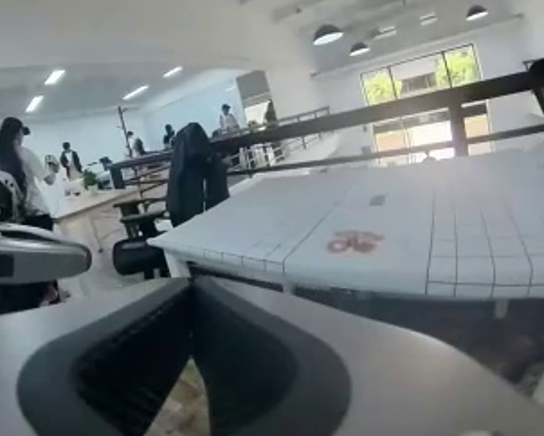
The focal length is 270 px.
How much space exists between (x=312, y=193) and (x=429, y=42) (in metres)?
6.006

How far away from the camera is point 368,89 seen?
18.474 feet

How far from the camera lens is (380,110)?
120.4 cm

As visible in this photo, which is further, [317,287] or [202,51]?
[202,51]

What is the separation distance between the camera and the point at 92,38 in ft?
7.195

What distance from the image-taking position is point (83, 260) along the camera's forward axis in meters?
0.191

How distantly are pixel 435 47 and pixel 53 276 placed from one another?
6.871 metres

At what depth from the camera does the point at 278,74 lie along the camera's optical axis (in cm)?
476.5

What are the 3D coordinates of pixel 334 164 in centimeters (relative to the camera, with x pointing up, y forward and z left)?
(27.0, 146.4, -33.5)

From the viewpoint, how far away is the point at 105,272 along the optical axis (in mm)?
2381

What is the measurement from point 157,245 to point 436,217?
86.7 cm

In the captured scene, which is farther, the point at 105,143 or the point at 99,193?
the point at 105,143

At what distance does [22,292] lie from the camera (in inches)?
6.42

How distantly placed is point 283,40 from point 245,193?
16.405ft

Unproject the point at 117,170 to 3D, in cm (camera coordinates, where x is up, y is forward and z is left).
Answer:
(46.9, 261.5, 165.7)

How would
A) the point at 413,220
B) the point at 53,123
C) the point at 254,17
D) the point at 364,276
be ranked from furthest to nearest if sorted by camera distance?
1. the point at 254,17
2. the point at 53,123
3. the point at 413,220
4. the point at 364,276

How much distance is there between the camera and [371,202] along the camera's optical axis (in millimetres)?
892

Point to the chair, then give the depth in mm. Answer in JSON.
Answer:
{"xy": [191, 179], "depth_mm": 1572}
